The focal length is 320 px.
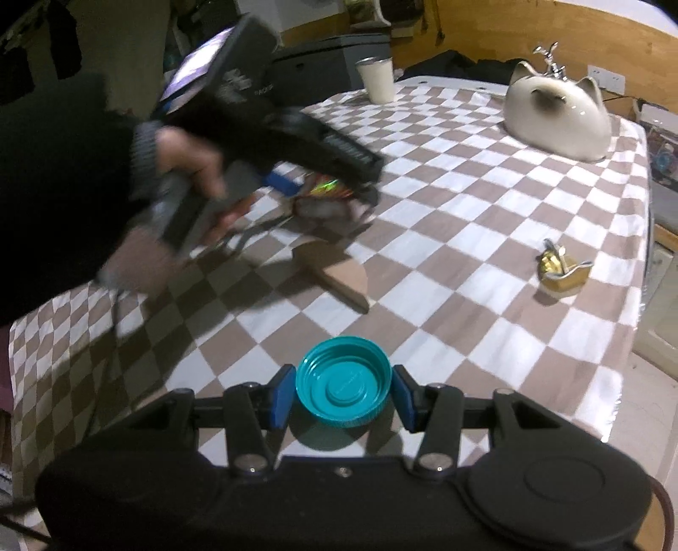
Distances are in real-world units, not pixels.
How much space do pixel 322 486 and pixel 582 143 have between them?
0.456 meters

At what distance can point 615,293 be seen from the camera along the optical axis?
0.167 meters

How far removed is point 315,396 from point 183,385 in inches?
4.90

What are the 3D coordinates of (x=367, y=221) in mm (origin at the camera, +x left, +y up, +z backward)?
(-20, 68, -289)

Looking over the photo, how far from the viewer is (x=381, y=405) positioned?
0.426ft

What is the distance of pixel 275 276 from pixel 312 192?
84mm

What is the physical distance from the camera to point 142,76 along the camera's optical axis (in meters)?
1.557

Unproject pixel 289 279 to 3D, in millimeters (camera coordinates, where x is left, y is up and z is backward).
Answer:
(47, 13, -257)

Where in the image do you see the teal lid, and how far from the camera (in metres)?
[342, 388], 0.141 metres

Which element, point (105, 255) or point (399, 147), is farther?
point (399, 147)

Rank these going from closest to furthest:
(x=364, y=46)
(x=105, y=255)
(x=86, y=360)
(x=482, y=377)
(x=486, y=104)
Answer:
(x=105, y=255) → (x=482, y=377) → (x=86, y=360) → (x=486, y=104) → (x=364, y=46)

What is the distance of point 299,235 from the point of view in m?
0.298

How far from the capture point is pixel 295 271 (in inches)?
10.33

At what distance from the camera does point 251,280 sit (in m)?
0.267

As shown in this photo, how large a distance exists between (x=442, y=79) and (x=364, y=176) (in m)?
0.797

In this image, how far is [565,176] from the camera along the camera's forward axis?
0.284 metres

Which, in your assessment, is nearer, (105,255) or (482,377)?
(105,255)

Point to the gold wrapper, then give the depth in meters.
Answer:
(562,269), 0.190 meters

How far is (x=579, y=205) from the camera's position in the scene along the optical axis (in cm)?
24.6
